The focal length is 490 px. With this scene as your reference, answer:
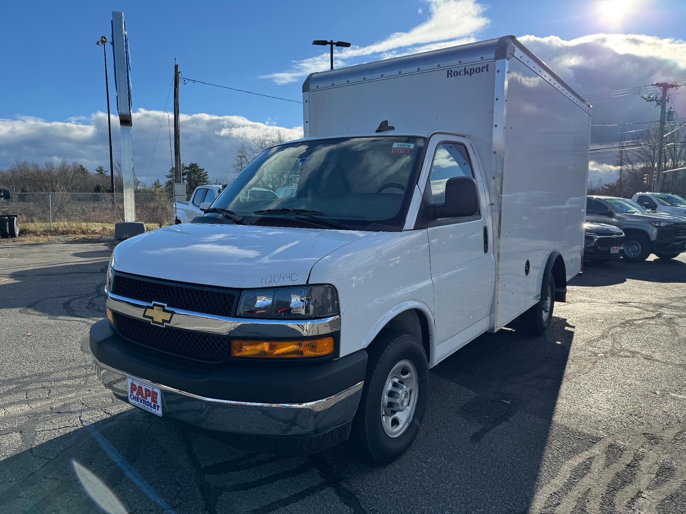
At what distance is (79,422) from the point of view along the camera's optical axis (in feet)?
11.9

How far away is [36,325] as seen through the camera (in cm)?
612

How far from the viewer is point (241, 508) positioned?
8.75ft

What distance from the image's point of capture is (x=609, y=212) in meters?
13.6

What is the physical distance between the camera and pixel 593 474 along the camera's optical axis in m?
3.08

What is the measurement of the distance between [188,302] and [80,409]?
197cm

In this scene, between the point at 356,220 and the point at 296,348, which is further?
the point at 356,220

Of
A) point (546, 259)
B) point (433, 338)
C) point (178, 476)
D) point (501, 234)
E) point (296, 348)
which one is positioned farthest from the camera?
point (546, 259)

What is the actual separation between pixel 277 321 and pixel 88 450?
72.0 inches

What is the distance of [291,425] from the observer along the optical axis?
2.41 m

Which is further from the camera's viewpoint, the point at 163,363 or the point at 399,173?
the point at 399,173

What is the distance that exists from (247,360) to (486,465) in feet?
5.78

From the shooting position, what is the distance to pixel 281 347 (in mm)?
2461

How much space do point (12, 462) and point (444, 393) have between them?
10.5 feet

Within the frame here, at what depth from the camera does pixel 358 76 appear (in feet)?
16.7

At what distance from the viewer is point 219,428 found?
247 centimetres

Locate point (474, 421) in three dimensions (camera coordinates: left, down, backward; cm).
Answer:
(-101, 127, -379)

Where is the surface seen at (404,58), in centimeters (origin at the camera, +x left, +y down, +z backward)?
(-60, -194, -480)

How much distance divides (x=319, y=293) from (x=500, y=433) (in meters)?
2.02

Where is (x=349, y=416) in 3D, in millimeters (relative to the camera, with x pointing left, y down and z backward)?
(-37, 854, -2633)

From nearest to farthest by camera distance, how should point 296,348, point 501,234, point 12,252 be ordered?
1. point 296,348
2. point 501,234
3. point 12,252

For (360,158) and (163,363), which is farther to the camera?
(360,158)

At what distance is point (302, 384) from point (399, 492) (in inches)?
40.4
